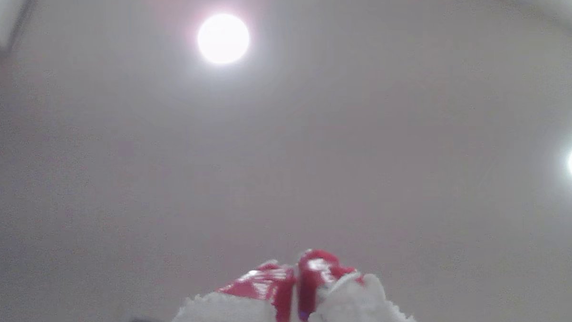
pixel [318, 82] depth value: 1264 millimeters.
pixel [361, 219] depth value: 1245 millimeters.
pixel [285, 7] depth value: 1267 millimeters.
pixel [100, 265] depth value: 1131 millimeters.
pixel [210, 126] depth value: 1208 millimeters.
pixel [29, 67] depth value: 1145 millimeters.
